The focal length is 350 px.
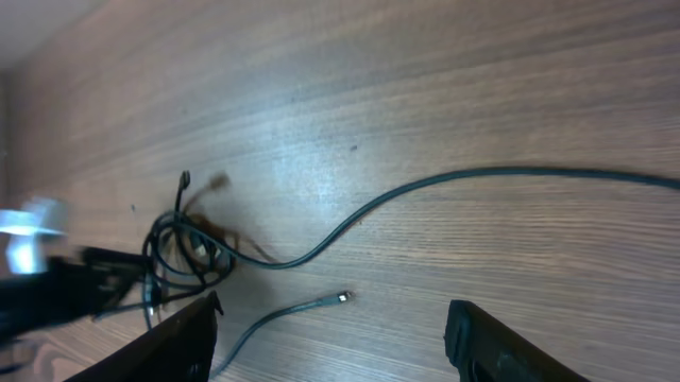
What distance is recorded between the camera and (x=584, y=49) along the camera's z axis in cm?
22.0

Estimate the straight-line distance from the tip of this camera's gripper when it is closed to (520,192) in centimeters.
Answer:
19.7

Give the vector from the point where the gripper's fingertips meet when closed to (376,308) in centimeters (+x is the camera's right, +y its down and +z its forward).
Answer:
(3.5, 6.7, 20.3)

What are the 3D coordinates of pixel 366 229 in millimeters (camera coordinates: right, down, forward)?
(26, 35, 303)

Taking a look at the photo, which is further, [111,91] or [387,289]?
[111,91]

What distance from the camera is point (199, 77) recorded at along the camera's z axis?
1.364ft

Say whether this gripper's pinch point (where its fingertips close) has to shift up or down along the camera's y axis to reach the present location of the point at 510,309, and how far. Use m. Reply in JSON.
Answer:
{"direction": "down", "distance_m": 0.050}

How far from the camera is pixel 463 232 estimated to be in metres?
0.260

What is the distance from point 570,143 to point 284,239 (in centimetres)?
25.5

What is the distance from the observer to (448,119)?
0.265m

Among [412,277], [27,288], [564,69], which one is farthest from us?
[27,288]

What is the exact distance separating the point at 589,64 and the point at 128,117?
54.5 centimetres

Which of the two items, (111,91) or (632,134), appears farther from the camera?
(111,91)

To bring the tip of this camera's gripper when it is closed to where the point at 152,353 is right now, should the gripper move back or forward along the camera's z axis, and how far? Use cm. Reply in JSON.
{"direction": "back", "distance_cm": 3.2}

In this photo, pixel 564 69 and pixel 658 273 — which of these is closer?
pixel 658 273

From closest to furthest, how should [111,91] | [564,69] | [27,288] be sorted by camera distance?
[564,69]
[27,288]
[111,91]

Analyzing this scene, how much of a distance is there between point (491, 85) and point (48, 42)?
0.787m

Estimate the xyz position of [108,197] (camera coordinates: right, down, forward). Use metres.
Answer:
(-0.352, 0.012, 0.529)

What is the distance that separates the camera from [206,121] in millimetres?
410

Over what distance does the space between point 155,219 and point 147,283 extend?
0.279 feet

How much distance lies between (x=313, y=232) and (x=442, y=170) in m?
0.134

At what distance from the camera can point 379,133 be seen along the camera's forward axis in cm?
29.5

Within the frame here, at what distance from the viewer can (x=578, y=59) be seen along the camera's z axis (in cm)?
22.2

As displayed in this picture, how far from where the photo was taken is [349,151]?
1.018ft

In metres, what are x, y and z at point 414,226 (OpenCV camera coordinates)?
(0.064, 0.029, 0.280)

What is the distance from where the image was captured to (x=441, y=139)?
268 mm

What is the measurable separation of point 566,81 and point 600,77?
18mm
